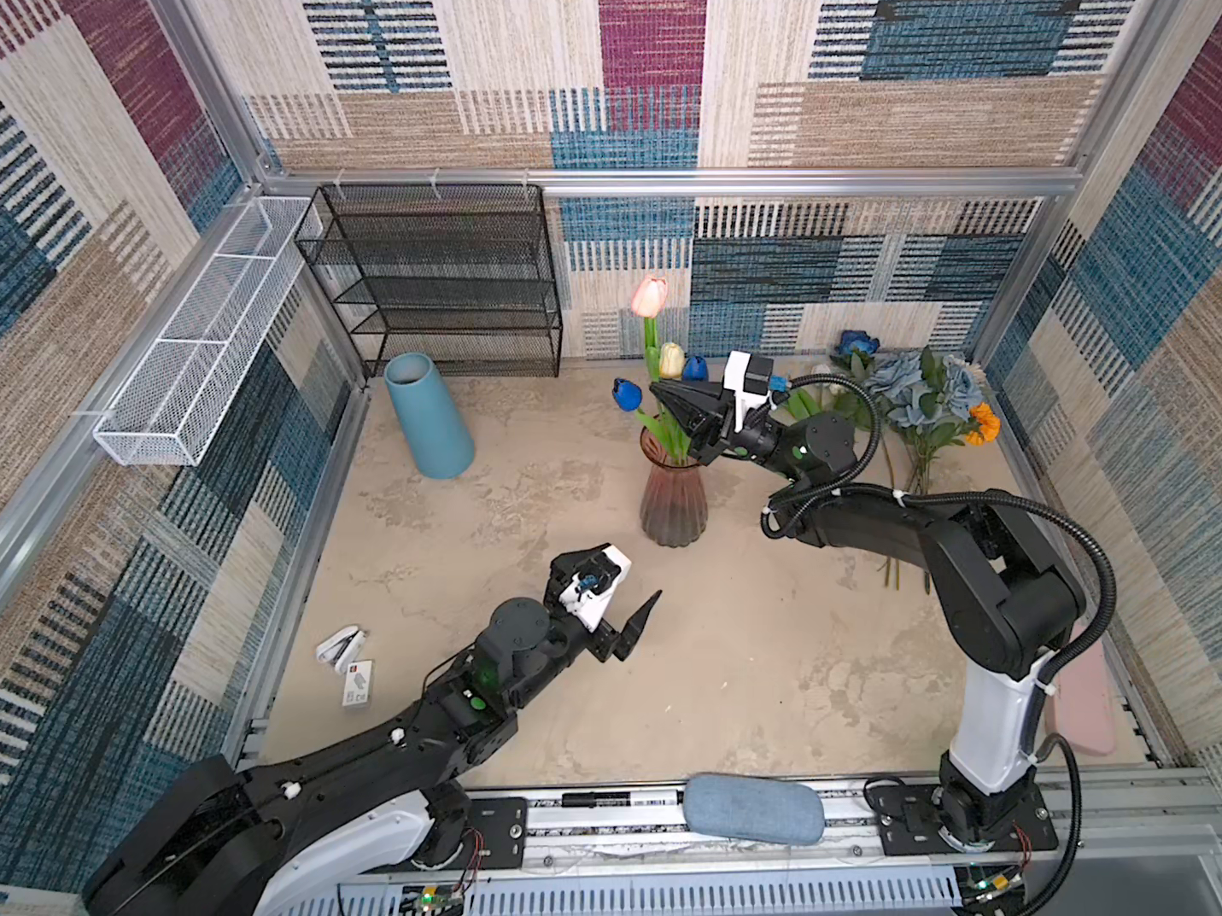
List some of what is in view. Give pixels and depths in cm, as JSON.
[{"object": "blue-grey oval pad", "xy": [726, 805], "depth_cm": 73.9}, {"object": "black wire shelf rack", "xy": [460, 277], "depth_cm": 112.2}, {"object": "white wire mesh basket", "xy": [160, 414], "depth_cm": 70.8}, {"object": "small white paper tags", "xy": [342, 650], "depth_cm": 86.0}, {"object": "orange artificial flower", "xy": [990, 424], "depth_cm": 109.7}, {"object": "teal cylindrical vase", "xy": [441, 446], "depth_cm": 104.9}]
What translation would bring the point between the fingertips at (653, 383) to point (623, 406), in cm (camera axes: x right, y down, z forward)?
-3.7, 2.5, 6.6
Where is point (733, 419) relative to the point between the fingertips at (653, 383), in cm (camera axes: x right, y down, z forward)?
8.9, 4.2, -2.3
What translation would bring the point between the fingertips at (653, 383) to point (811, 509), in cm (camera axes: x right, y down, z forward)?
17.4, 14.1, -3.5
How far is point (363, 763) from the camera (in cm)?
51.6
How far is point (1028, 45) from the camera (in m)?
0.857
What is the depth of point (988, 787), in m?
0.633
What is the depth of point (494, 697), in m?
0.644
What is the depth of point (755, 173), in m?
0.988
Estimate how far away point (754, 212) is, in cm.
105.5
